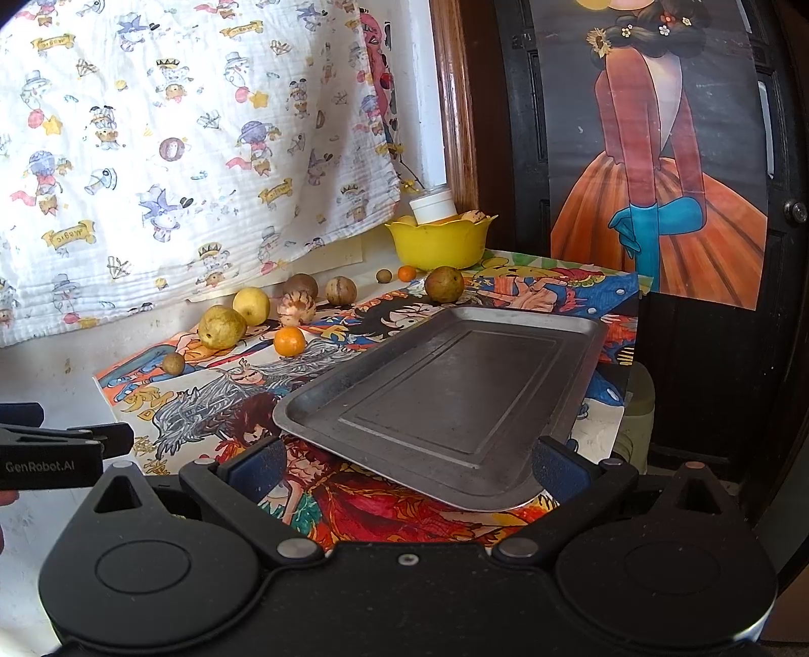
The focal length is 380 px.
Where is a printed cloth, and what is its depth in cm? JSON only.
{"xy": [183, 149], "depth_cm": 37.6}
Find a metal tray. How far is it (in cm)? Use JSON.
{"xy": [445, 409], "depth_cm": 28.7}
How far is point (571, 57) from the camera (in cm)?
68.3
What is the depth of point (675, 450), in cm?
91.0
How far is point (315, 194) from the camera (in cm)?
60.6
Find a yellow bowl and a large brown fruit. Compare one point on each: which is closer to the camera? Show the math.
Yellow bowl: pixel (456, 242), depth ≈ 65.9 cm
Large brown fruit: pixel (445, 281), depth ≈ 51.6 cm
Comparison: 51.6 < 65.9
Closer to the camera: large brown fruit
